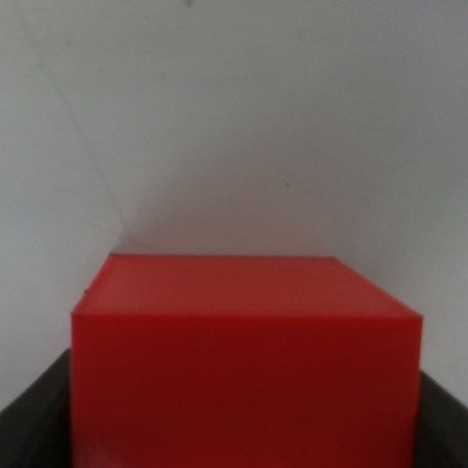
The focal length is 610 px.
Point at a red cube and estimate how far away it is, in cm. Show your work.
Position in the image: (244, 376)
Edges: (72, 369), (418, 369)
Apparent size = 418 - 72 = 346 px
Actual size ~ 5.3 cm
Depth = focal length * actual size / apparent size = 610 * 5.3 / 346 = 9.3 cm
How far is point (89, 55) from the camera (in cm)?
12.6
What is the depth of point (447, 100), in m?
0.13
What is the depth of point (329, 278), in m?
0.12
